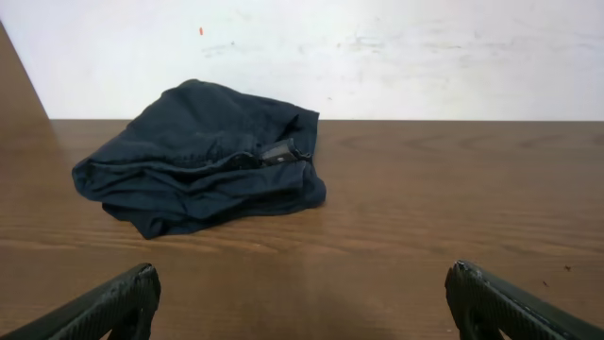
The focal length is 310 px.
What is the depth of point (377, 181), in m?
0.43
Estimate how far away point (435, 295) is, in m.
0.28
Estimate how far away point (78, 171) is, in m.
0.32
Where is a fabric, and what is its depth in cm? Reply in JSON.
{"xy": [204, 165], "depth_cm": 31.6}
